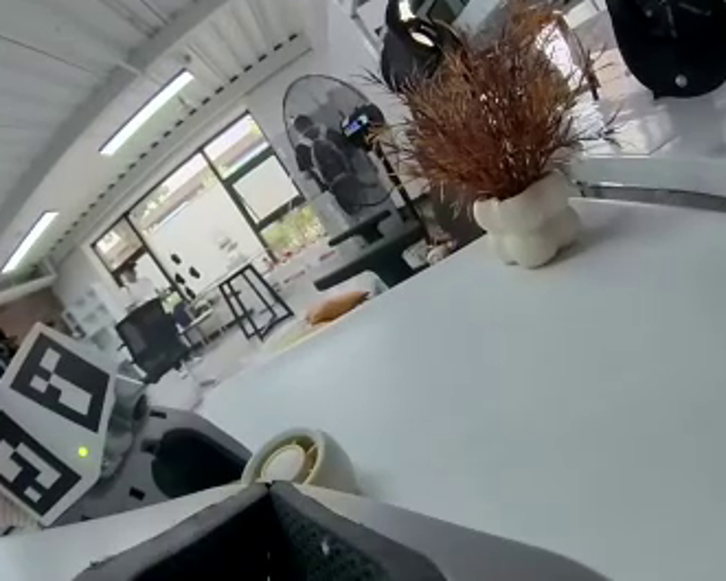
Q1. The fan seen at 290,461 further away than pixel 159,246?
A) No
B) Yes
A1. A

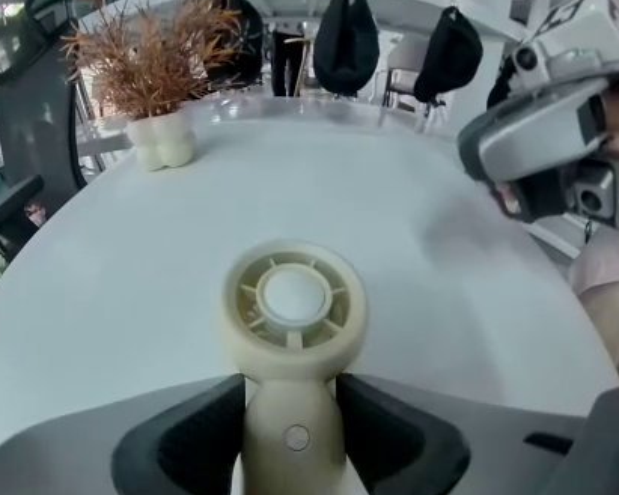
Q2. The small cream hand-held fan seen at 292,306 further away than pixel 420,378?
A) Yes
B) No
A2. B

